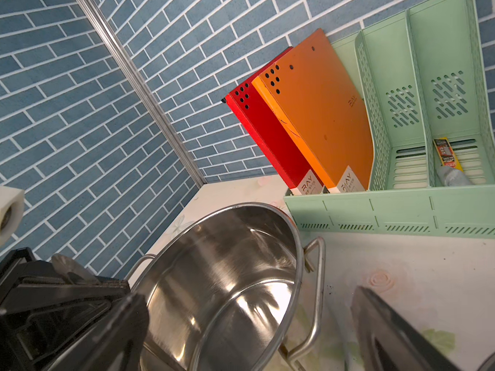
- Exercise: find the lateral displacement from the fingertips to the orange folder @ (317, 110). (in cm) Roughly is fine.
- Right 12 cm
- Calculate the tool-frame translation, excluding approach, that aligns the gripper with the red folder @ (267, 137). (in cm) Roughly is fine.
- Right 4 cm; down 8 cm
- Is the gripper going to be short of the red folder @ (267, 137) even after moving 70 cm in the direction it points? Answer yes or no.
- No
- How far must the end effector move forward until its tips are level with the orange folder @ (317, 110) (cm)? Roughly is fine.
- 36 cm
